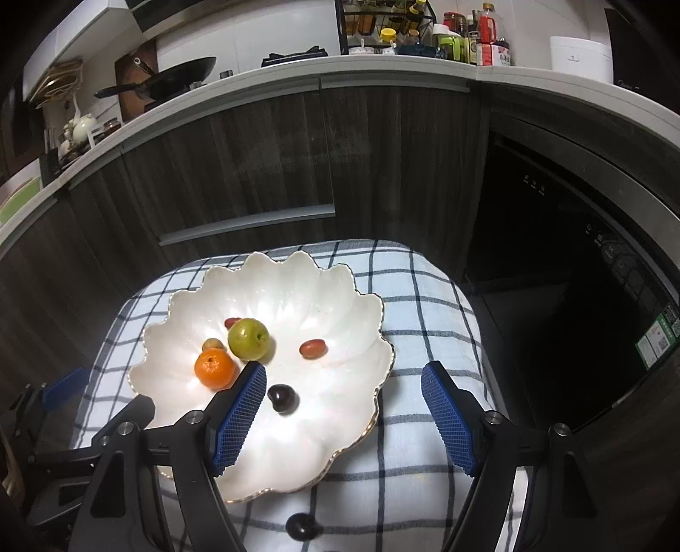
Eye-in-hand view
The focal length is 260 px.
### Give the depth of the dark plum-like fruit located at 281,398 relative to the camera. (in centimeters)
22.8

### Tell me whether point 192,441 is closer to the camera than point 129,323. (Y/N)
Y

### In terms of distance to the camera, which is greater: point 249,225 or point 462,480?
point 249,225

